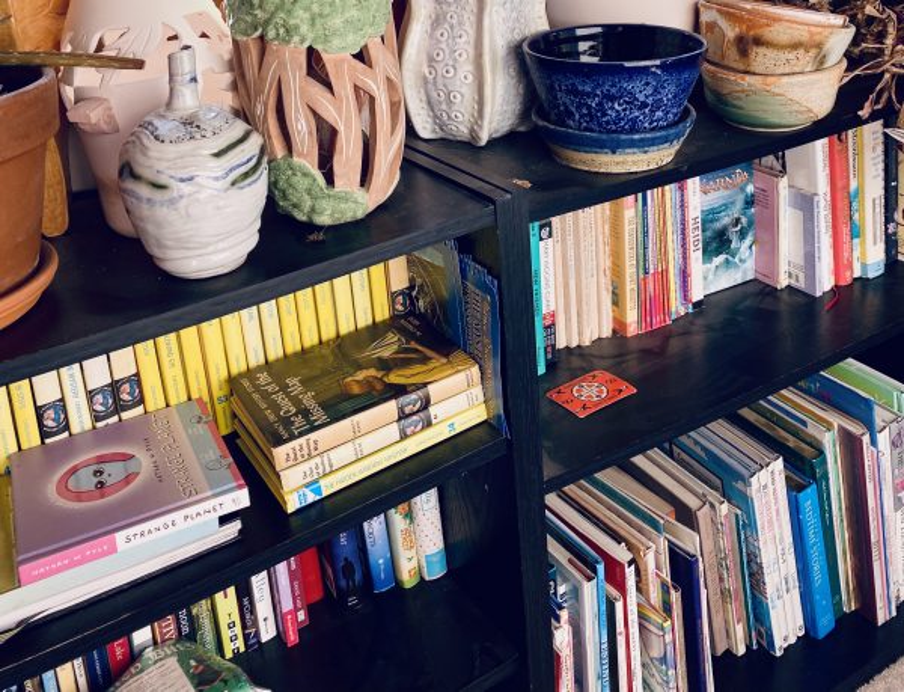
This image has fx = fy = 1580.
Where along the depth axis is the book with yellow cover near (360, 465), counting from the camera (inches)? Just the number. 49.4
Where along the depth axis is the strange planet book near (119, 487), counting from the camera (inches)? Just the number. 48.0
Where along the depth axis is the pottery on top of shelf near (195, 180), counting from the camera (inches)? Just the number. 42.6
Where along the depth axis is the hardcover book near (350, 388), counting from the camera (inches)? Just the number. 50.8
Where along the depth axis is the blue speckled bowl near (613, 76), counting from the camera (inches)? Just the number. 48.9
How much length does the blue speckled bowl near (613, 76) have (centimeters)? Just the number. 13.4
